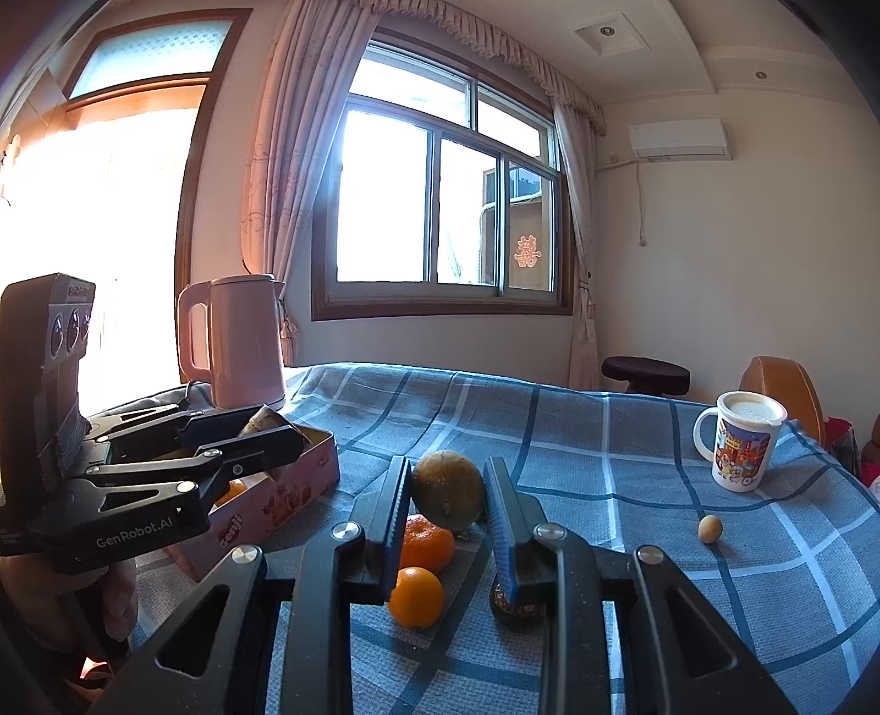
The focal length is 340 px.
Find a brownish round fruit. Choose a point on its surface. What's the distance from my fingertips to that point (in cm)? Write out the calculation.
Where the fingertips would meet: pixel (446, 471), depth ≈ 12.9 cm
Brownish round fruit: pixel (447, 482), depth ≈ 10.8 cm
Forward = object depth − fingertip depth = 10.8 − 12.9 = -2.1 cm
Right of the fingertips ≈ 0.0 cm
Down from the fingertips ≈ -0.2 cm
Total distance = √(forward² + right² + down²) = √((-2.1)² + 0.0² + (-0.2)²) = 2.1 cm
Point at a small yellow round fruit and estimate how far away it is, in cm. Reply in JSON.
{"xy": [710, 527], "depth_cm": 20.4}
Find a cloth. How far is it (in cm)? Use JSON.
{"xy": [612, 465], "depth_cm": 36.1}
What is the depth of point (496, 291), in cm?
195.9
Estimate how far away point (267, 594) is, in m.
0.06
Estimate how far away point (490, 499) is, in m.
0.10
